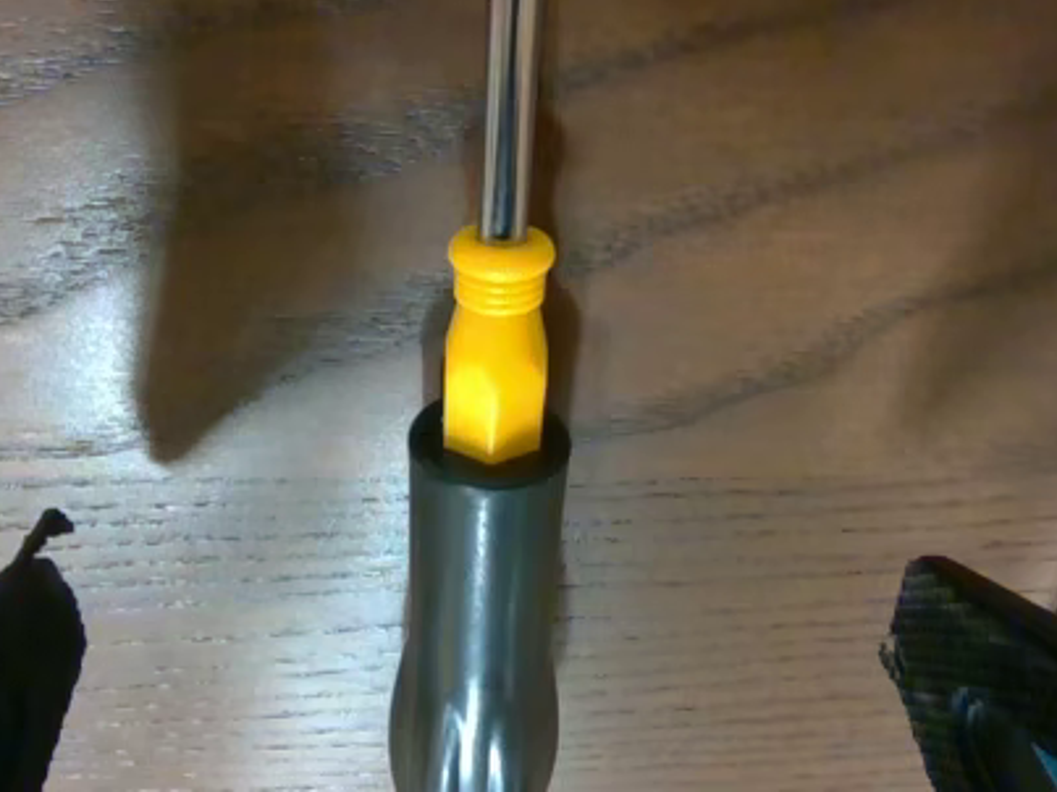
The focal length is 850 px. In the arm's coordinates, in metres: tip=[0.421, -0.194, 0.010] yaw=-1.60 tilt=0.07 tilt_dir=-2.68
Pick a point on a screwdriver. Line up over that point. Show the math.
Screwdriver: at (476, 717)
Spot straight below the gripper: (475, 607)
Gap right in the image ≈ 0.001 m
Gap up in the image ≈ -0.020 m
Image right, in the arm's axes = (cos(yaw), sin(yaw)) = (cos(-1.60), sin(-1.60)) = (-0.029, -1.000)
Image up, in the arm's axes = (-sin(yaw), cos(yaw)) = (1.000, -0.029)
Move = gap right × image right + gap up × image up = 0.001 × (-0.029, -1.000) + (-0.020) × (1.000, -0.029) = (-0.020, 0.000) m
Target = tip + move = (0.421, -0.194) + (-0.020, 0.000) = (0.401, -0.194) m
Length of the move = √((-0.020)² + 0.000²) = 0.02000 m
Lined up to begin with (within 0.02 m)? 0.02000 ≥ 0.02, so no
